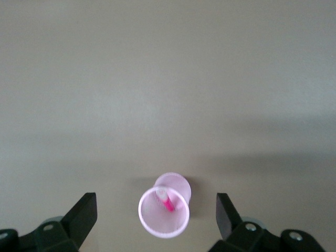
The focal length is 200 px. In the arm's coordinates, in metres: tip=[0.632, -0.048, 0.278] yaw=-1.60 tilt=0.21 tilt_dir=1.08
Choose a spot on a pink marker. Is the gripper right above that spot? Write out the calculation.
Pink marker: at (168, 202)
Going straight down, the gripper lands at: (189, 157)
Error right in the picture: about -0.042 m
Error up in the picture: about -0.089 m
Picture right, in the arm's axes = (cos(yaw), sin(yaw)) = (cos(-1.60), sin(-1.60)) = (-0.029, -1.000)
Picture up, in the arm's axes = (-sin(yaw), cos(yaw)) = (1.000, -0.029)
Move = error right * picture right + error up * picture up = -0.042 * (-0.029, -1.000) + (-0.089) * (1.000, -0.029) = (-0.088, 0.045) m
Goal = tip + move = (0.632, -0.048) + (-0.088, 0.045) = (0.544, -0.003) m
Distance to move = sqrt((-0.088)^2 + 0.045^2) = 0.099 m
Lined up (within 0.02 m)? 0.099 >= 0.02, so no
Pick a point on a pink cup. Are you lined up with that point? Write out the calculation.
Pink cup: at (163, 211)
Going straight down, the gripper lands at: (189, 157)
Error right in the picture: about -0.053 m
Error up in the picture: about -0.113 m
Picture right, in the arm's axes = (cos(yaw), sin(yaw)) = (cos(-1.60), sin(-1.60)) = (-0.029, -1.000)
Picture up, in the arm's axes = (-sin(yaw), cos(yaw)) = (1.000, -0.029)
Move = error right * picture right + error up * picture up = -0.053 * (-0.029, -1.000) + (-0.113) * (1.000, -0.029) = (-0.111, 0.056) m
Goal = tip + move = (0.632, -0.048) + (-0.111, 0.056) = (0.521, 0.008) m
Distance to move = sqrt((-0.111)^2 + 0.056^2) = 0.124 m
Lined up (within 0.02 m)? 0.124 >= 0.02, so no
